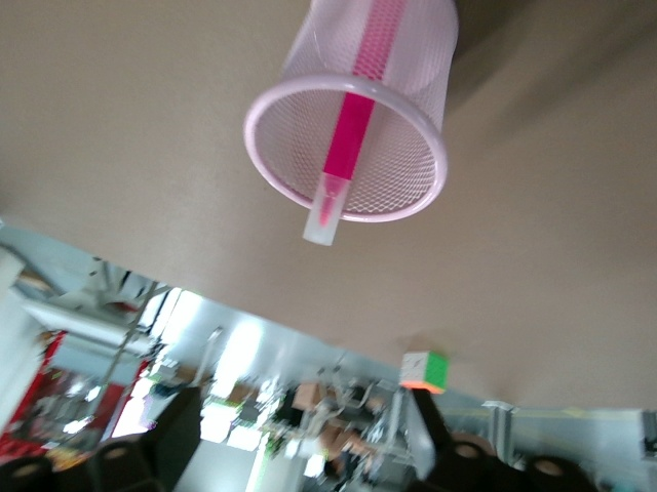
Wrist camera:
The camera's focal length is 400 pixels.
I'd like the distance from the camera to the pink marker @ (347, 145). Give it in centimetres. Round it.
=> 19 centimetres
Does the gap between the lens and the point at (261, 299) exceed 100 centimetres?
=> nope
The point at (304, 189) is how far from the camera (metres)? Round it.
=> 0.20 metres
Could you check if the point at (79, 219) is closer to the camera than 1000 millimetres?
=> yep
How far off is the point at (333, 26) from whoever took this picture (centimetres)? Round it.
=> 16 centimetres
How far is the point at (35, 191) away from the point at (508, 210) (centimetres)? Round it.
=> 55 centimetres
